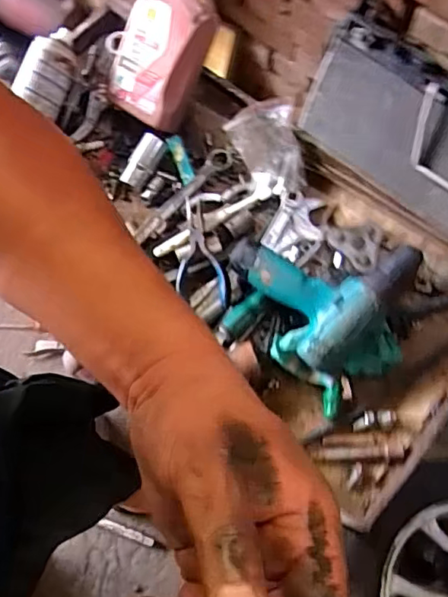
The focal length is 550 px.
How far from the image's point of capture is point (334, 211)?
0.754 meters

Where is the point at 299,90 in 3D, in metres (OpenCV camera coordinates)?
(0.181, -0.498, 1.330)

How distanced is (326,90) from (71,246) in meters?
0.914

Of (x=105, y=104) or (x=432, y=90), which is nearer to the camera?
(x=105, y=104)

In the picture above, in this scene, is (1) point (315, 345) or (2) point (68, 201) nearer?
(2) point (68, 201)

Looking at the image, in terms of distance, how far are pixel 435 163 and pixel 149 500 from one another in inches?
36.09

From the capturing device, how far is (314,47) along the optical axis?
3.911 feet

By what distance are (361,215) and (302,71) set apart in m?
0.660

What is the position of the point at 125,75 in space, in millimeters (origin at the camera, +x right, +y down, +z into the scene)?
(-139, -314, 792)

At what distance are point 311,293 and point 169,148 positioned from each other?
12.45 inches

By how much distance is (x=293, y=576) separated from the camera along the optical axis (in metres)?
0.209

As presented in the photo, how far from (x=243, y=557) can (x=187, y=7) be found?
715 millimetres

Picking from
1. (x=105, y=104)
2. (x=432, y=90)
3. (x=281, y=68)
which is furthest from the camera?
(x=281, y=68)

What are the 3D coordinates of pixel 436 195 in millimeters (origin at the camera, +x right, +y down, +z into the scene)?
(401, -194, 1030)

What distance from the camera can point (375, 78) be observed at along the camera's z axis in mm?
1001

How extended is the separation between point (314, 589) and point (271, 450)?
2.12 inches

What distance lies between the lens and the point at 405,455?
633mm

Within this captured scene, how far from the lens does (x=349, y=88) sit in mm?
1047

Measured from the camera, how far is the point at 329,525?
219 millimetres

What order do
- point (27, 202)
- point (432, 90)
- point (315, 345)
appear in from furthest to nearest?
point (432, 90), point (315, 345), point (27, 202)

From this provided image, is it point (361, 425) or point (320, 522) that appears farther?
point (361, 425)

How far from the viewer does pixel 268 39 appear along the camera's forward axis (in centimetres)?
127.1
